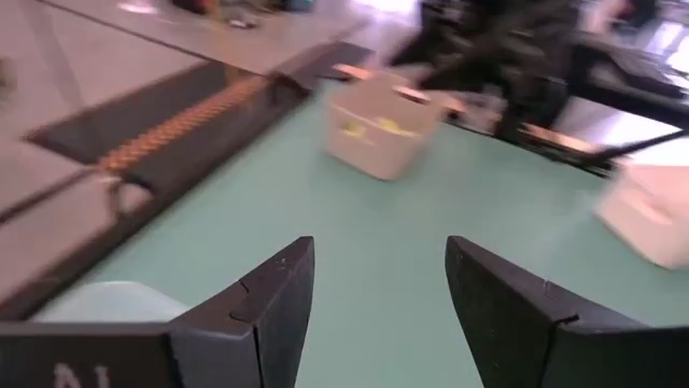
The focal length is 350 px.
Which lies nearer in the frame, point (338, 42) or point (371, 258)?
point (371, 258)

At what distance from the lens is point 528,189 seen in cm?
55.1

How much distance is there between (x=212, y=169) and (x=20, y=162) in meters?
1.722

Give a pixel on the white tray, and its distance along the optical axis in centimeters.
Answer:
[382, 129], 44.8 centimeters

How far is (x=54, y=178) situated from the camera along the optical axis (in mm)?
1515

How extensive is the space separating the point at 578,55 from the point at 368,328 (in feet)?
3.237

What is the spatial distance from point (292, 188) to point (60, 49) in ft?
9.783

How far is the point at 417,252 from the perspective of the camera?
0.400 metres

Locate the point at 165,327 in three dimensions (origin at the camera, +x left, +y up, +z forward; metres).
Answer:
(0.019, -0.014, 0.036)

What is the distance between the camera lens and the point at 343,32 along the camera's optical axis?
3900 millimetres

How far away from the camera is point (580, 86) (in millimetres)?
959

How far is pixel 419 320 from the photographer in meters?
0.332

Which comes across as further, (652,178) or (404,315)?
(652,178)

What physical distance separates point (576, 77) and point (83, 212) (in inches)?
71.14

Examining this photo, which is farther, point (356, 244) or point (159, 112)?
point (159, 112)

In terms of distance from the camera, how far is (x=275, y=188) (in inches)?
17.48

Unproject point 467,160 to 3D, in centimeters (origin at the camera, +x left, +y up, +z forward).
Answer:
(-20.3, 6.3, 58.7)

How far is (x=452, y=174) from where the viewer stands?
546mm
